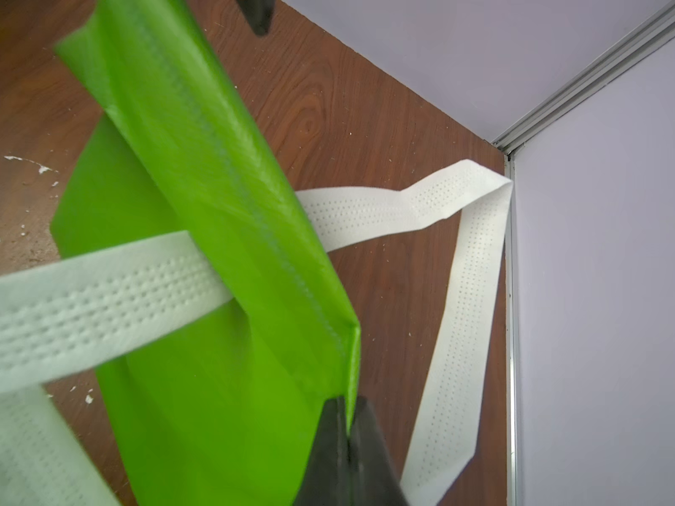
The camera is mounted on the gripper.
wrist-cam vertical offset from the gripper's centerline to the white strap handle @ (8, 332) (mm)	up 49
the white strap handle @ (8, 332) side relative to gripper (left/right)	left
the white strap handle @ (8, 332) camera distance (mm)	57
